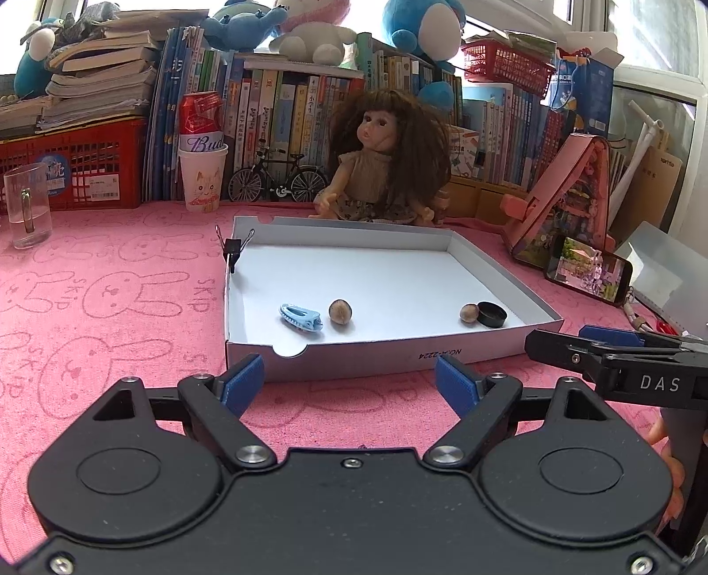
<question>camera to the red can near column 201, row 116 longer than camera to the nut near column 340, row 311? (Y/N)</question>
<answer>Y</answer>
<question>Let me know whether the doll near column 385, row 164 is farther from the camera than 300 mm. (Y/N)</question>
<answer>Y</answer>
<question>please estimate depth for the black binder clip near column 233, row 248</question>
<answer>28.3 cm</answer>
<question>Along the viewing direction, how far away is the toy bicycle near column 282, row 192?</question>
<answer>53.6 cm</answer>
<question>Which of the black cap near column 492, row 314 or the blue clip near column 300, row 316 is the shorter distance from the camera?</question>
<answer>the blue clip</answer>
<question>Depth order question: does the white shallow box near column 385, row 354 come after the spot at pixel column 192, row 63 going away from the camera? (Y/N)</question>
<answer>N</answer>
